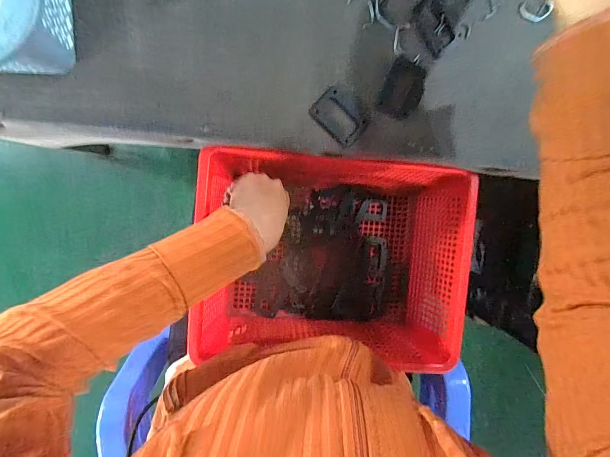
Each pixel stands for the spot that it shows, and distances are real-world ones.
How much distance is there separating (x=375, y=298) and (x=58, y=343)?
359 mm

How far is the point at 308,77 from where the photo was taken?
31.7cm

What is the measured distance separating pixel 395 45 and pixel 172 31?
0.666 feet

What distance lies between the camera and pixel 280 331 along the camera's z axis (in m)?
0.424

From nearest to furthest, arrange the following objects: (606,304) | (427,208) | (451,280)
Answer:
(606,304)
(451,280)
(427,208)

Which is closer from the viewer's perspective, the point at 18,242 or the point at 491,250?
the point at 491,250

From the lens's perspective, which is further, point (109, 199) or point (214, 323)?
point (109, 199)

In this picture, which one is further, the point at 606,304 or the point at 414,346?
the point at 414,346

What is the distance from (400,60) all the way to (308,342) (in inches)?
11.06

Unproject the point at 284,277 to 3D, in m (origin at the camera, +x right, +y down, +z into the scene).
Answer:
(-0.027, 0.065, 0.455)

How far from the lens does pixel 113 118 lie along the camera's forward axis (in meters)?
0.304

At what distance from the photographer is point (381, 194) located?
0.469 m

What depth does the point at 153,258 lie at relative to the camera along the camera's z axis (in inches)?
10.69

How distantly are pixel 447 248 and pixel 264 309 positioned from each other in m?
0.246

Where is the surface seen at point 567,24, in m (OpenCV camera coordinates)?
(0.161, -0.126, 0.210)

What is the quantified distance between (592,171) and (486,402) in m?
0.512

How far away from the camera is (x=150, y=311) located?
0.862ft

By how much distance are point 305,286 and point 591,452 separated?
0.316 meters

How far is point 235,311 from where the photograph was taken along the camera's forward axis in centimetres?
45.4

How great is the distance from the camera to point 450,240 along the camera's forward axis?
40.7cm

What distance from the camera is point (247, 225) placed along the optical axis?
0.309 metres

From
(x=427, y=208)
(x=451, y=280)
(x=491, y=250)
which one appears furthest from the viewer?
(x=491, y=250)

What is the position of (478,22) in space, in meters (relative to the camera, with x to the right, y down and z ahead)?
(0.167, -0.199, 0.329)
